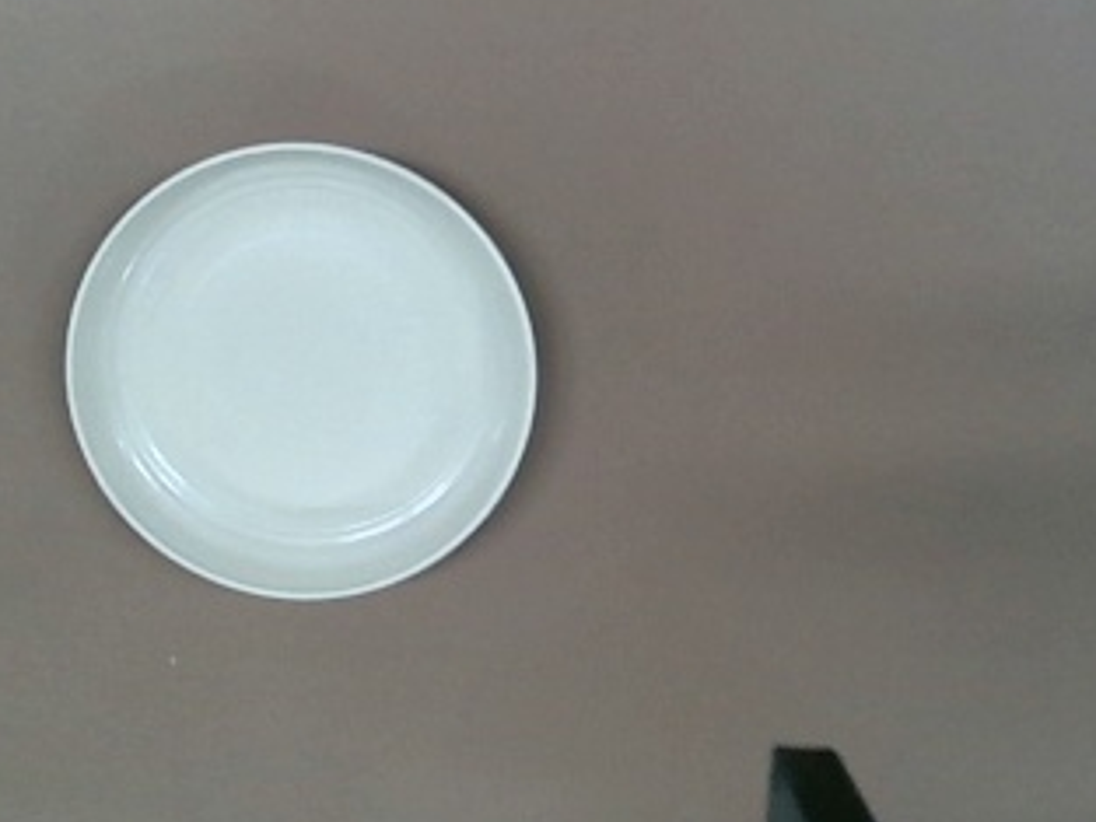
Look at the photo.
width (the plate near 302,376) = 19.8 cm.
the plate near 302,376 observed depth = 59.3 cm.
